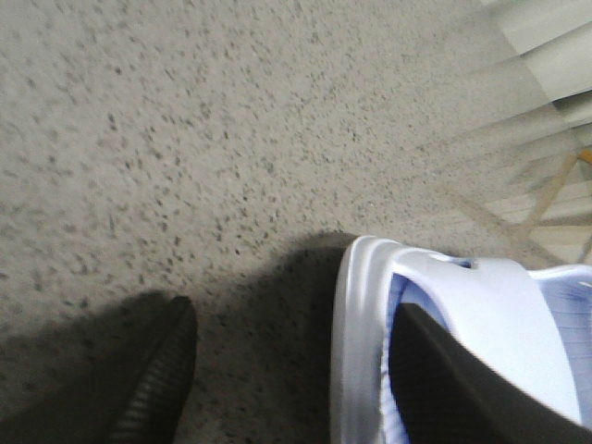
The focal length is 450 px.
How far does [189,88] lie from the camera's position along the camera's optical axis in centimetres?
15.0

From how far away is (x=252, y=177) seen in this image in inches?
6.45

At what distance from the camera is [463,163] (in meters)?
0.339

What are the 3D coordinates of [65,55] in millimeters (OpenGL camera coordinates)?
(-60, 39, -120)

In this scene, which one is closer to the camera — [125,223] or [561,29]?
[125,223]

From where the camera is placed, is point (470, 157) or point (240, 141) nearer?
point (240, 141)

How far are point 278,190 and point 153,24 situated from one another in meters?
0.070

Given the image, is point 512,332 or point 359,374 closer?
point 359,374

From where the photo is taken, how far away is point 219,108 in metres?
0.159

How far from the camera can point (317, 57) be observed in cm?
21.6

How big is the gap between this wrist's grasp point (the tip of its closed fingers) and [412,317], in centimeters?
3.0

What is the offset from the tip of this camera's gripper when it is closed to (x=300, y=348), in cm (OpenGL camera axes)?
(0.2, -1.8, -4.6)

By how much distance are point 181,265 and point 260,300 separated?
33mm

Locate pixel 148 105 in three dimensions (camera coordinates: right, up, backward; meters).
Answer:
(-0.044, 0.029, -0.137)

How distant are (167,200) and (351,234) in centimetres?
9.4

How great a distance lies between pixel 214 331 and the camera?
13.6 cm

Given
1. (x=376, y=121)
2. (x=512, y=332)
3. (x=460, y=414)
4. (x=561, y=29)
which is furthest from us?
(x=561, y=29)

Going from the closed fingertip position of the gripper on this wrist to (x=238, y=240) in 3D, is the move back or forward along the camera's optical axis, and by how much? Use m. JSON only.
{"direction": "forward", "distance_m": 0.035}

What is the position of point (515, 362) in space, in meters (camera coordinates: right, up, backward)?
(0.086, -0.062, -0.180)

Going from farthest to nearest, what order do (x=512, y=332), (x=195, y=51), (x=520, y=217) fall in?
(x=520, y=217), (x=512, y=332), (x=195, y=51)

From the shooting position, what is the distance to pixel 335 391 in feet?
0.418

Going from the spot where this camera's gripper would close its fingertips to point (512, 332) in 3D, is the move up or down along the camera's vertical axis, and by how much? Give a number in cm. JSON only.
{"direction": "down", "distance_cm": 1.9}

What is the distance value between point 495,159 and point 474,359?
1.149 feet

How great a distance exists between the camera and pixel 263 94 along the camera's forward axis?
17.9 cm

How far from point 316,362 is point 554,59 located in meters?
0.644

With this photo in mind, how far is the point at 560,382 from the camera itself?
0.654 ft

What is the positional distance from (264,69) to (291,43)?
0.093 feet
